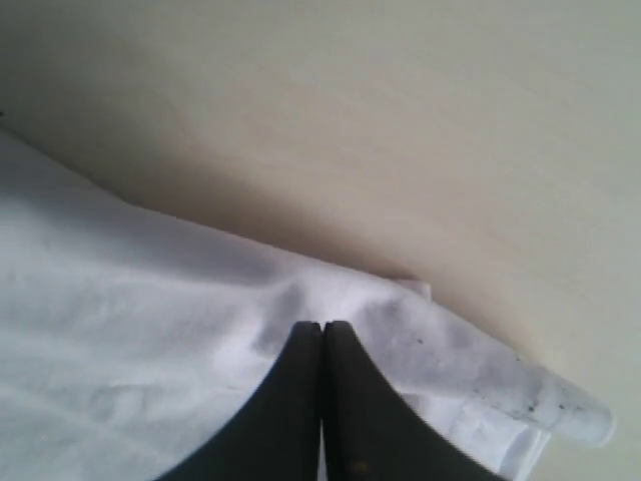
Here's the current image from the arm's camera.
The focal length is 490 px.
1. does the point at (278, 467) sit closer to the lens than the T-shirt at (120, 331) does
Yes.
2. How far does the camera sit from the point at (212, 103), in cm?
16.6 centimeters.
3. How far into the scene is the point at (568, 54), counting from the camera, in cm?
14.3 centimeters.
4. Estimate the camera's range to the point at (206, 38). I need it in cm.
16.1 centimeters.
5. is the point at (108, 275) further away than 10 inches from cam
No.
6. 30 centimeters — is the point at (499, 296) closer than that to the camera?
Yes.
